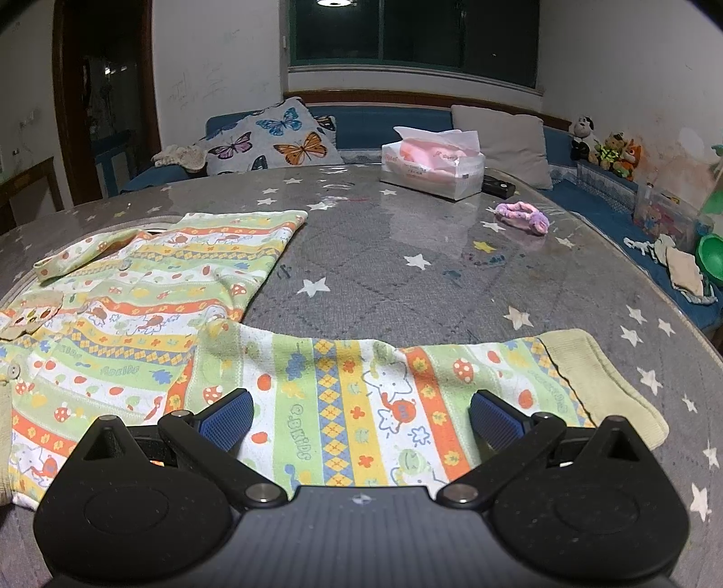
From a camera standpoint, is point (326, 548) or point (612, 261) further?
point (612, 261)

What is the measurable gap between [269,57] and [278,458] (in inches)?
79.90

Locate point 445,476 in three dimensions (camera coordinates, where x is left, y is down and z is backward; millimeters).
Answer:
(-35, 67, -125)

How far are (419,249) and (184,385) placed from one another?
215mm

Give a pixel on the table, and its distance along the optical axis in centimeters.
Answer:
[407, 272], 25.5 centimeters

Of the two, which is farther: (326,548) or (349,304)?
(349,304)

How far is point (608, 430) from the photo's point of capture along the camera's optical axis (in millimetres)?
68

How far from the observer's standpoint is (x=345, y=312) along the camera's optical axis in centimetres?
21.6

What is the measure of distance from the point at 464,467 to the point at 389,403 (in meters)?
0.047

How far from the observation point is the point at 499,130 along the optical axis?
60.54 inches

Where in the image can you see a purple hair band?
(525, 217)

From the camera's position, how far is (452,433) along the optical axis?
0.141 metres

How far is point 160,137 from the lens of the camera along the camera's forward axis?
5.137ft

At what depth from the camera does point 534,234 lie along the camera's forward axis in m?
0.329

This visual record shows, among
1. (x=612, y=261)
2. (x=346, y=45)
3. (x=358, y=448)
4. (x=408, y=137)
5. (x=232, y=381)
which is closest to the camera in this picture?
(x=358, y=448)

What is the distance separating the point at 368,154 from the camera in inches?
64.98

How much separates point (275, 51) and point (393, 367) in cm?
199.7

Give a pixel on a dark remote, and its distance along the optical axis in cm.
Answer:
(497, 186), 42.2 cm

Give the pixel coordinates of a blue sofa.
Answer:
(389, 121)

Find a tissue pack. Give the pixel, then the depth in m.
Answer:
[433, 169], 0.385 m

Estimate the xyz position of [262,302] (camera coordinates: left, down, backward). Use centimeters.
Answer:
(6.7, -0.8, -22.3)

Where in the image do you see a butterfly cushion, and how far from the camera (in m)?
[274,141], 1.345 m

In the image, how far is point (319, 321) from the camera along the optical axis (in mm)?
208
